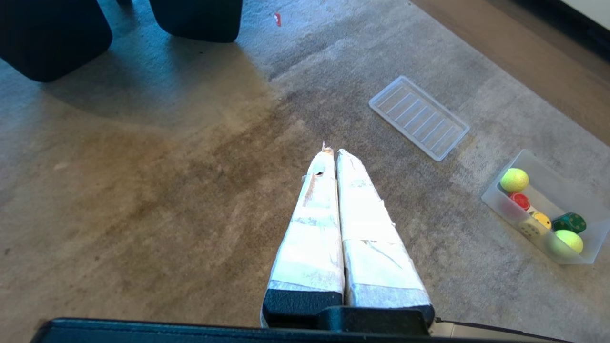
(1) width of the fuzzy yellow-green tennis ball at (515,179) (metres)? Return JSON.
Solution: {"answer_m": 0.061}
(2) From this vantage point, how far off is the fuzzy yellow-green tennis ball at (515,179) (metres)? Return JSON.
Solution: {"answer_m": 0.818}
